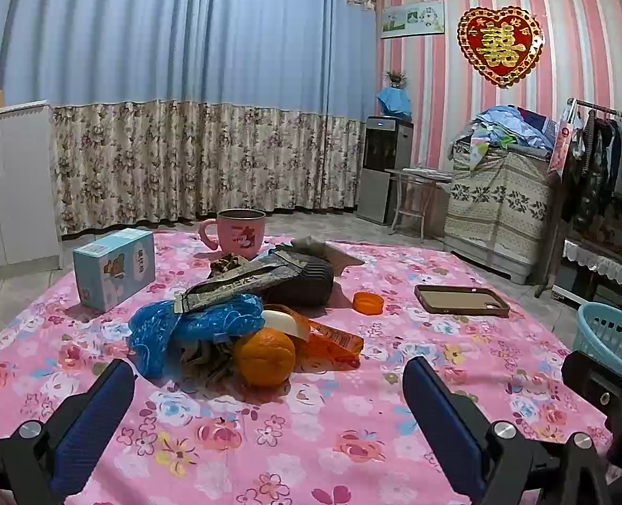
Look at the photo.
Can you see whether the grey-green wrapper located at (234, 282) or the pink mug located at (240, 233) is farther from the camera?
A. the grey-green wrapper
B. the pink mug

B.

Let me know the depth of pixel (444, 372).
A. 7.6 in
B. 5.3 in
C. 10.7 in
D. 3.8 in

C.

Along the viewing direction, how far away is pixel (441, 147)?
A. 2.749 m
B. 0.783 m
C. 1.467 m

A.

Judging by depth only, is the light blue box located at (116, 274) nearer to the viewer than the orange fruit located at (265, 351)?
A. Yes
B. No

B.

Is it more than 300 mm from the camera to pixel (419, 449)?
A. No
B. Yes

A.

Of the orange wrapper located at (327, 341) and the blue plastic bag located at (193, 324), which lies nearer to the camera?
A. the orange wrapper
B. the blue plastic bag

B.

